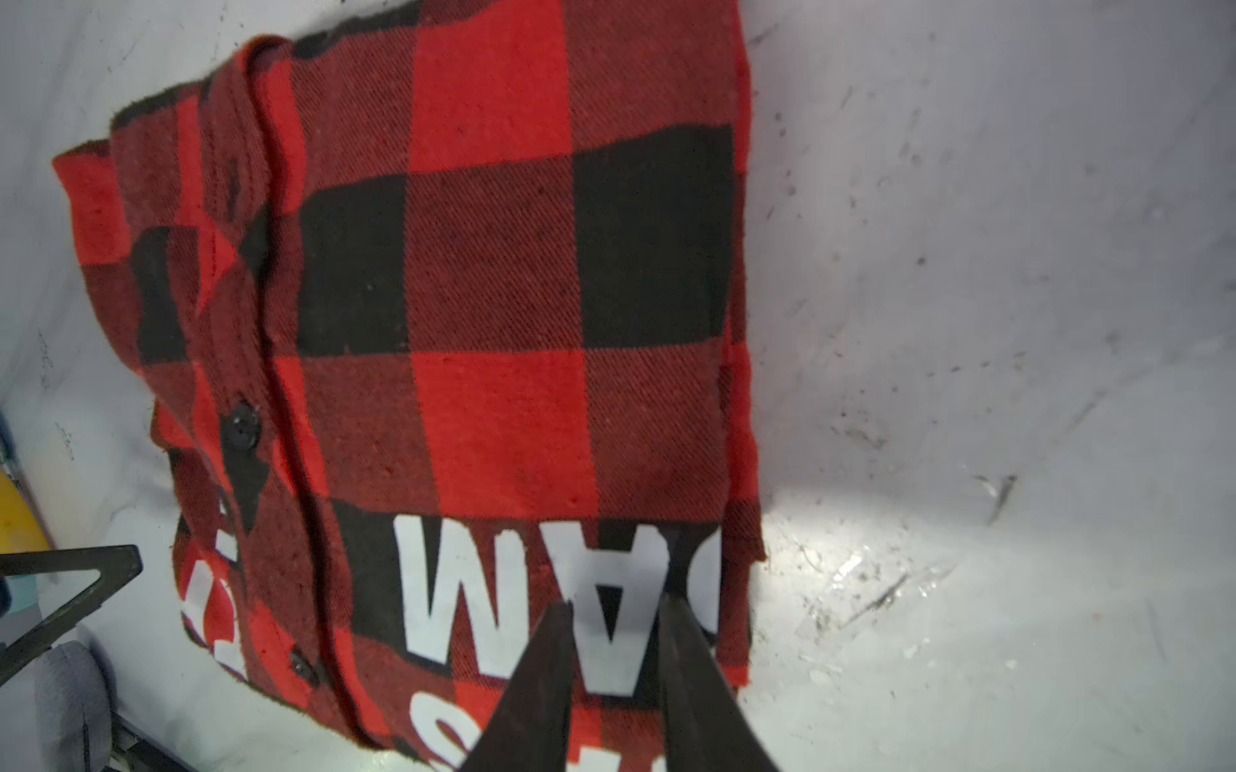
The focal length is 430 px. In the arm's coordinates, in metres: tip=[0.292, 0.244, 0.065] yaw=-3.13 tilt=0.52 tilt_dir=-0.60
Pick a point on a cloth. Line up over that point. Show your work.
Cloth: at (409, 234)
Spot straight below the gripper: (607, 620)
Error right in the picture: about -0.053 m
Error up in the picture: about 0.080 m
Picture right, in the arm's axes = (cos(yaw), sin(yaw)) = (cos(-3.13), sin(-3.13)) = (-1.000, -0.012)
Picture up, in the arm's axes = (-sin(yaw), cos(yaw)) = (0.012, -1.000)
Move = error right * picture right + error up * picture up = -0.053 * (-1.000, -0.012) + 0.080 * (0.012, -1.000) = (0.054, -0.079) m
New position = tip + move = (0.292, 0.244) + (0.054, -0.079) = (0.346, 0.165) m
Distance to move = sqrt(0.054^2 + (-0.079)^2) = 0.096 m
Lined up already (within 0.02 m)? 0.096 >= 0.02, so no
